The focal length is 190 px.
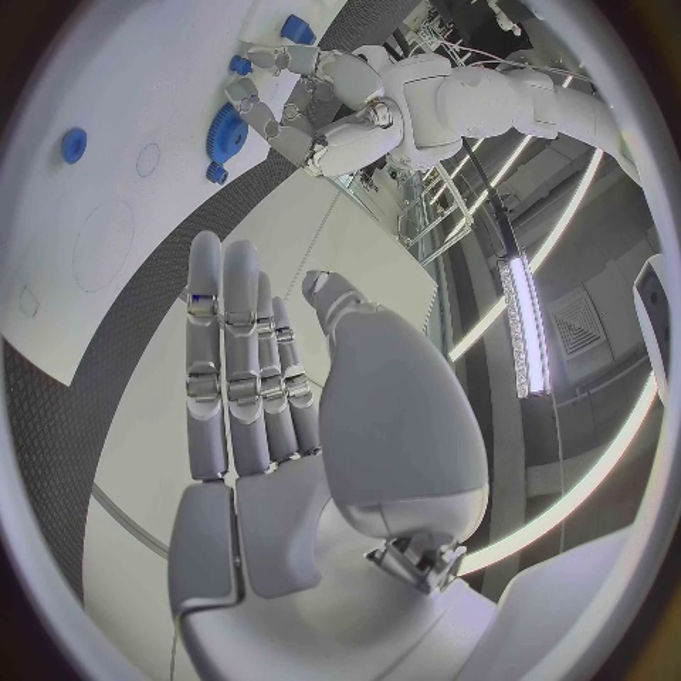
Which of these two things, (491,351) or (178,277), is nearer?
(178,277)

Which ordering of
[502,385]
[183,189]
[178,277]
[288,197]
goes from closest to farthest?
[183,189]
[178,277]
[288,197]
[502,385]

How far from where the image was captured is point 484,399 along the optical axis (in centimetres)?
166.2

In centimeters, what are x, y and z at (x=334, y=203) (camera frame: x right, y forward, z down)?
(0.4, 100.7, -63.7)

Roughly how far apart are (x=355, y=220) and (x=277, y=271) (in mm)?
521

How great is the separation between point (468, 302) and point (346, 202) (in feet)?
6.488

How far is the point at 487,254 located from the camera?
6.374 ft

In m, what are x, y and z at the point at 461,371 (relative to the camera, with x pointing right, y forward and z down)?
(1.560, 1.999, 0.306)

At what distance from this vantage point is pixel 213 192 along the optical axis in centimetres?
20.2

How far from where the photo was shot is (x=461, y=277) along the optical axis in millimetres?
2231

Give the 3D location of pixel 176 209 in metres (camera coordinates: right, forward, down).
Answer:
(-0.173, 0.149, -0.116)

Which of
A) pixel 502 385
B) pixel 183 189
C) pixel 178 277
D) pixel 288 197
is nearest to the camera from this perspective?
pixel 183 189

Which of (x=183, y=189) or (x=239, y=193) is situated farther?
(x=239, y=193)

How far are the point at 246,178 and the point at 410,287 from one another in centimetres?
116.8

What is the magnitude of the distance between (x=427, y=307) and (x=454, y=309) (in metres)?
1.322

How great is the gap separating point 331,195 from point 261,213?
16.07 inches

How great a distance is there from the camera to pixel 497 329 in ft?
5.580

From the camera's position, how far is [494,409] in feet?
5.035

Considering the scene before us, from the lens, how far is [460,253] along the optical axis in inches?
91.28

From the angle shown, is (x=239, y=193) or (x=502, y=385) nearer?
(x=239, y=193)

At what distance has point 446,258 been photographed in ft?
8.156

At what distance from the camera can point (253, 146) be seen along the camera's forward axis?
219 mm

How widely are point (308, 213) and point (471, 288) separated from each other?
2.231 m
